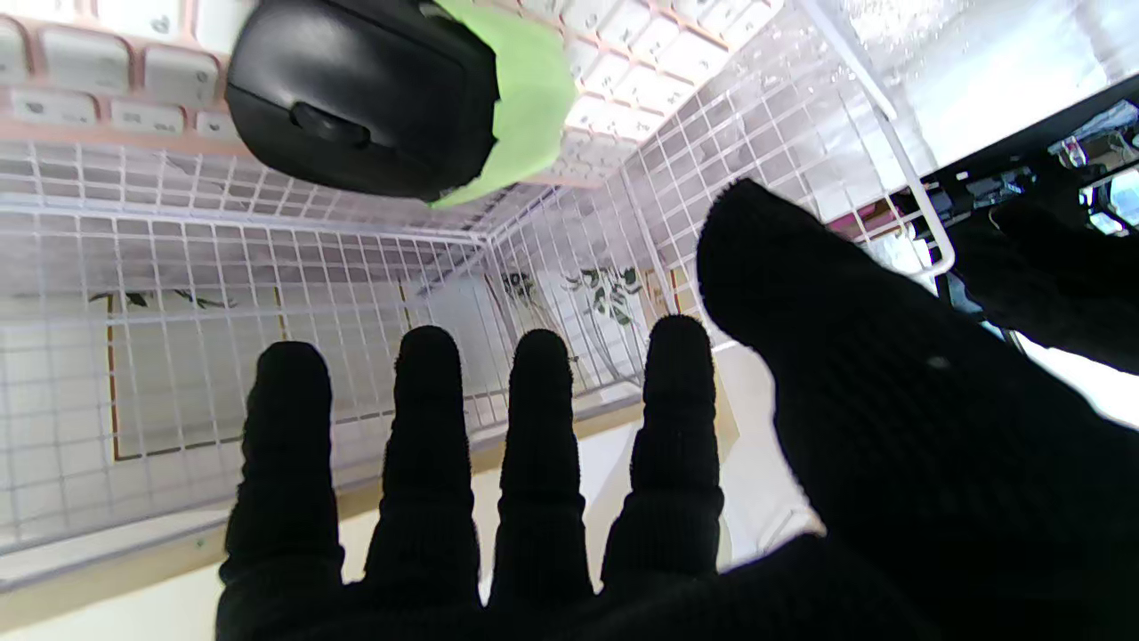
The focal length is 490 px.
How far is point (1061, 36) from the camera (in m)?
0.36
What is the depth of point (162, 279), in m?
0.34
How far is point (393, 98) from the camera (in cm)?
12.5
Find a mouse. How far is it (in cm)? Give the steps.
Position in the image: (364, 94)
Edges: (225, 88), (494, 105)
Size in the image = sqrt((494 - 225)^2 + (105 - 88)^2) = 270 px
Actual size ≈ 6.6 cm
Distance from the camera = focal length * actual size / size in the image = 490 * 6.6 / 270 = 12.0 cm
